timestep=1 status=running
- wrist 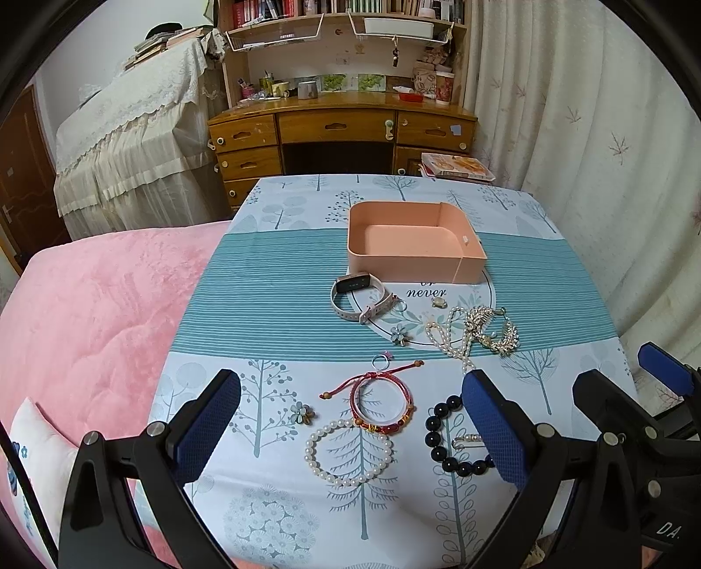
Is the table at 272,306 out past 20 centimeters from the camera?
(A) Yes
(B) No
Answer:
A
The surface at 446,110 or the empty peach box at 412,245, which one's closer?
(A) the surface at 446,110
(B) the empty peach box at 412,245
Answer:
B
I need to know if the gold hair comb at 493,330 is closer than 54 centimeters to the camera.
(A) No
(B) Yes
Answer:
B
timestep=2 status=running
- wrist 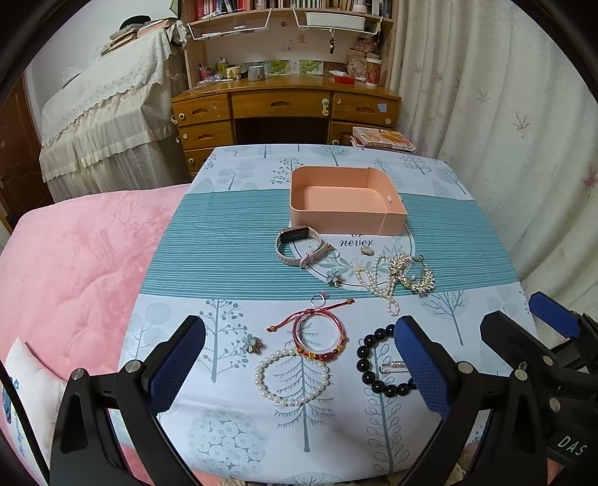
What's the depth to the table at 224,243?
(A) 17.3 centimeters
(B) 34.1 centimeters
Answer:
B
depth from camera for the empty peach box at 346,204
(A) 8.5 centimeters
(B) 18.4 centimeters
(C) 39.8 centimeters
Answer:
C
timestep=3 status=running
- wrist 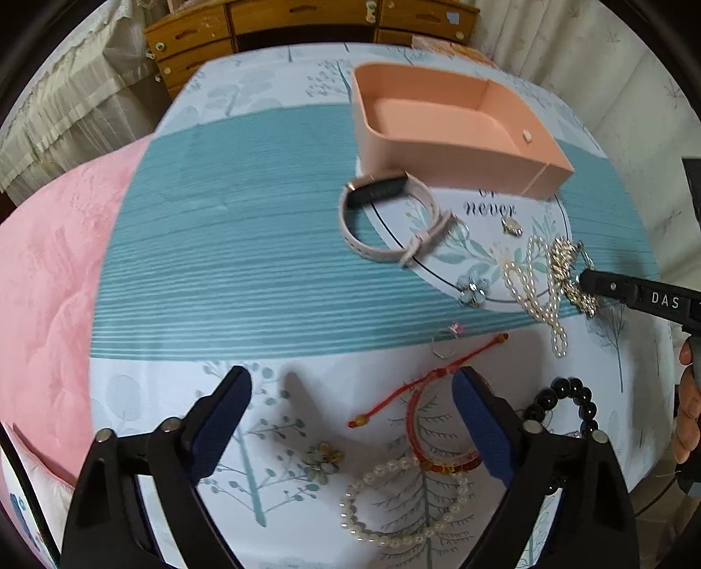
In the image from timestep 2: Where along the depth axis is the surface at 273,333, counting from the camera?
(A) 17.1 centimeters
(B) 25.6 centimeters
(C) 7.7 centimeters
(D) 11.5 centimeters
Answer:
B
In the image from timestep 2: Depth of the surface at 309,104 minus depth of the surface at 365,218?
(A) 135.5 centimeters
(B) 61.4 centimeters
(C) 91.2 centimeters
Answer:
B
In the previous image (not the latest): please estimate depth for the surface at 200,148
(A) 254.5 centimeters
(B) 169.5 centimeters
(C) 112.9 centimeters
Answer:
C
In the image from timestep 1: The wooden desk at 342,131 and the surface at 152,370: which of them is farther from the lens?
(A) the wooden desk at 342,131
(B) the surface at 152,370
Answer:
A
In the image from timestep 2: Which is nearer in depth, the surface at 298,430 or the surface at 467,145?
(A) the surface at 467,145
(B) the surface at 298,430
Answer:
B
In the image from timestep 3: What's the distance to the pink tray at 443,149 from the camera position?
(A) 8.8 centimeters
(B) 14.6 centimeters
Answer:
B
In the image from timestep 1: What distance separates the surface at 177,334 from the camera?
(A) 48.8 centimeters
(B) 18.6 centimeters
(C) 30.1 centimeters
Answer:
C
